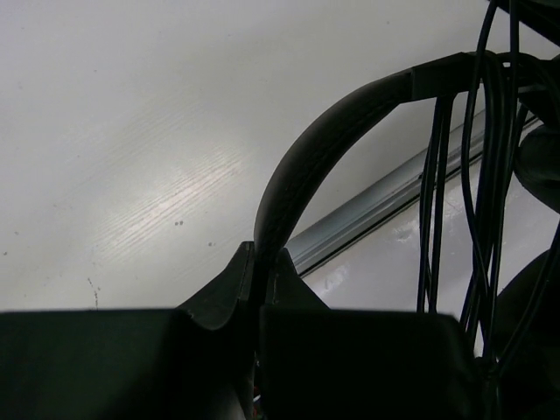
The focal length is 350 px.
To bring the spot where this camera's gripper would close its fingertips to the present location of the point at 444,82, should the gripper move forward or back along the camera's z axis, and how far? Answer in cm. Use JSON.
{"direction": "back", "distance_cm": 3.3}

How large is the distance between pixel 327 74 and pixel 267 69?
0.211 ft

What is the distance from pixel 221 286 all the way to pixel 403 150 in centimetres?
33.2

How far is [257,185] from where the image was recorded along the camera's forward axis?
0.374 m

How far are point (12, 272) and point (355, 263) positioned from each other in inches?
14.74

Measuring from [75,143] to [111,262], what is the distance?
13.3 cm

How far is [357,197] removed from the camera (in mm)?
381

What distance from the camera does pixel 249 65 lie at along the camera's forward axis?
0.359m

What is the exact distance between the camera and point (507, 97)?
0.117 m

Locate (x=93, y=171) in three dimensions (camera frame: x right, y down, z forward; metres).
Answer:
(-0.198, -0.045, 0.362)

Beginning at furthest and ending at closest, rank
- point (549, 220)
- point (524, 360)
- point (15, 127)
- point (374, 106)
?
1. point (549, 220)
2. point (15, 127)
3. point (524, 360)
4. point (374, 106)

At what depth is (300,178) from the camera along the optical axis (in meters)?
0.113

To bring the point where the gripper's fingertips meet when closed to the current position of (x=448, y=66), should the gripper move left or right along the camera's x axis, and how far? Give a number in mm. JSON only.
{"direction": "right", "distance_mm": 63}

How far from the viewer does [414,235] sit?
15.03 inches

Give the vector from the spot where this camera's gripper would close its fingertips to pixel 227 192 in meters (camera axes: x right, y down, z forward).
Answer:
(-0.050, -0.039, 0.223)

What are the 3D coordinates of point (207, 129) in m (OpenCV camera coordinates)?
(-0.077, -0.089, 0.364)

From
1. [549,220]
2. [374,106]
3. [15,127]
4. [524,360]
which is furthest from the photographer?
[549,220]

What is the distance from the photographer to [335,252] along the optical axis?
1.262 ft

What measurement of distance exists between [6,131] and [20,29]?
0.340ft

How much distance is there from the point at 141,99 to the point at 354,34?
235 millimetres

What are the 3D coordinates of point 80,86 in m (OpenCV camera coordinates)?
(-0.207, -0.132, 0.352)

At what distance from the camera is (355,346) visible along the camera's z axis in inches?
1.27

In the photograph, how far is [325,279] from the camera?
383 millimetres

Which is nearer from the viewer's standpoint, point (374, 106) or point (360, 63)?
point (374, 106)

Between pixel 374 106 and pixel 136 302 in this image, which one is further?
pixel 136 302

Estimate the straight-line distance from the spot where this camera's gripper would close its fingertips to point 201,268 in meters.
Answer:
0.248
